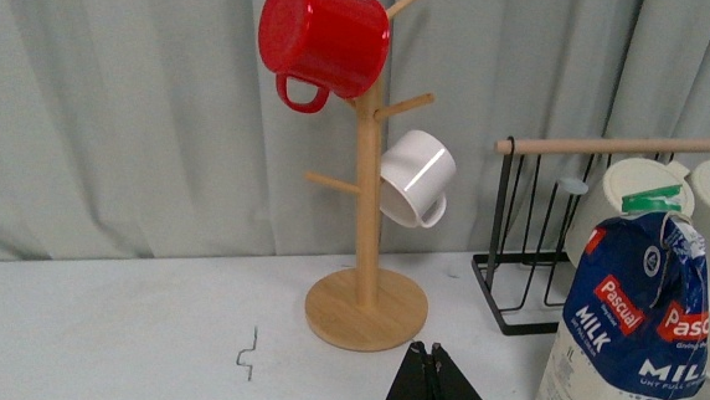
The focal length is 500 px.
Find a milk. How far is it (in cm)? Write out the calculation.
Pixel: (626, 360)
Edge pixels: (557, 334), (704, 379)
Span in the image = sqrt((704 - 557)^2 + (379 - 334)^2) = 154 px
True span ≈ 9.0 cm
Distance = focal length * true span / span in the image = 500 * 9.0 / 154 = 29.2 cm
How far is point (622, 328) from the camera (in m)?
0.29
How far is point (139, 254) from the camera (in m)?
0.60
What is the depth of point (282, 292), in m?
0.55
